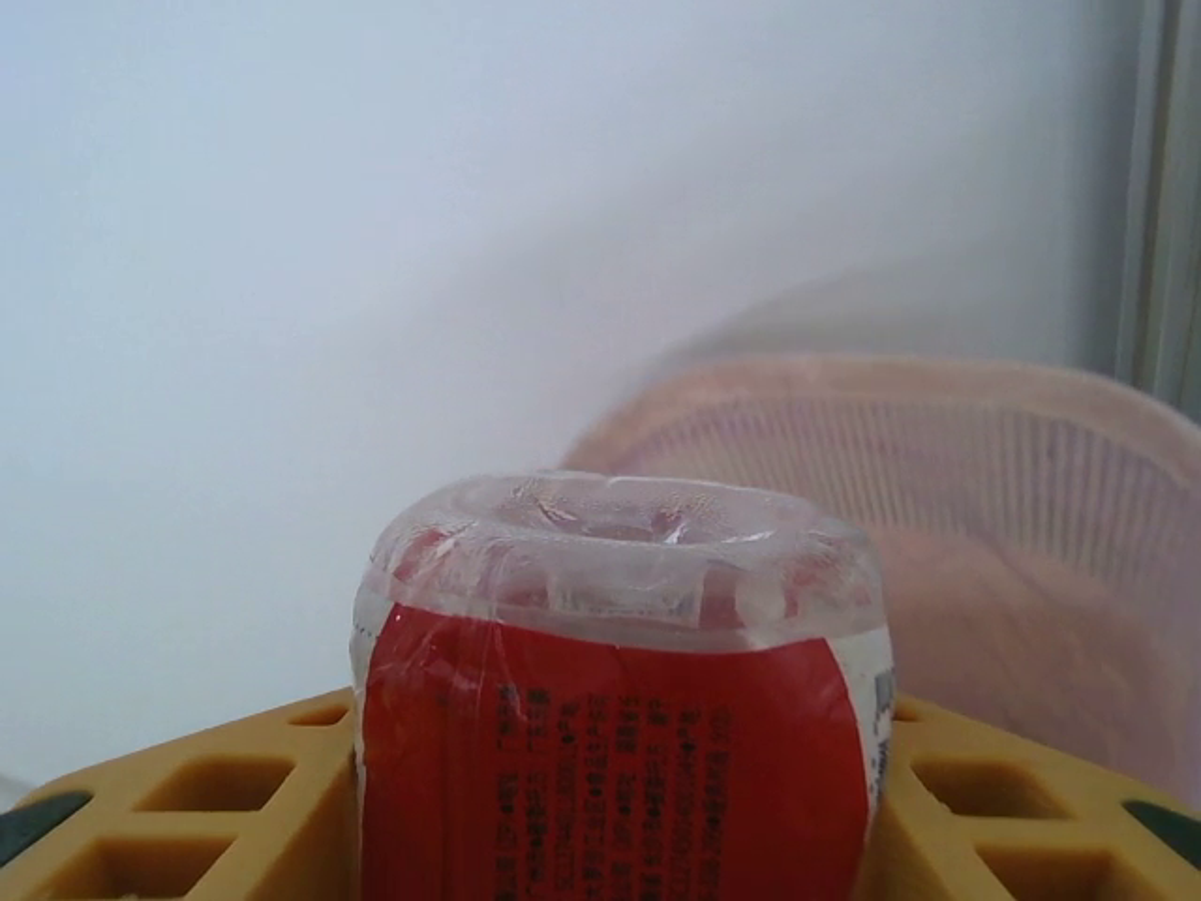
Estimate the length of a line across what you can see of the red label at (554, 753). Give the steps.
Physical size ≈ 4.3 cm
Opposite edges: (364, 753), (860, 753)
Apparent size = 860 - 364 = 496 px
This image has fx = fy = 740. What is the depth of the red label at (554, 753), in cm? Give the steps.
Depth = focal length × physical size / apparent size = 740 × 4.3 / 496 = 6.4 cm
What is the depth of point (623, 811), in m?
0.062
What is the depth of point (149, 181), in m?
0.350
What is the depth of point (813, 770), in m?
0.061
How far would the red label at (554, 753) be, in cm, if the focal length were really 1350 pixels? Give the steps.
Depth = focal length × physical size / apparent size = 1350 × 4.3 / 496 = 11.7 cm
